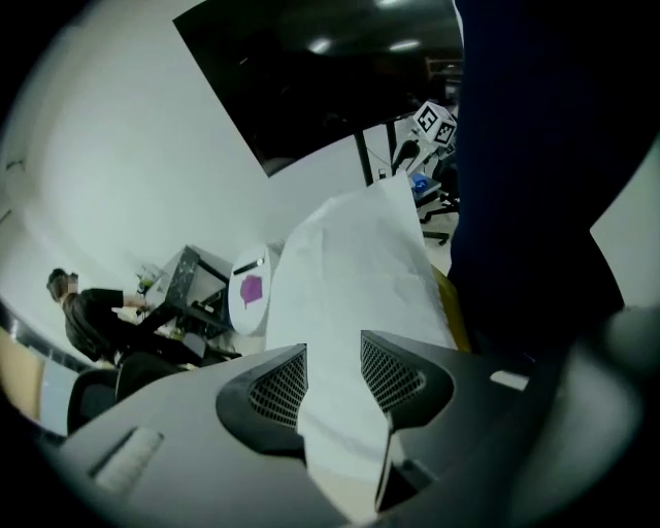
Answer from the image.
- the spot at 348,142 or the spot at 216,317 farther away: The spot at 216,317
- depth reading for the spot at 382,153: 40.0 inches
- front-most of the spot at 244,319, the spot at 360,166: The spot at 244,319
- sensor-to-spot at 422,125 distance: 10.6 inches
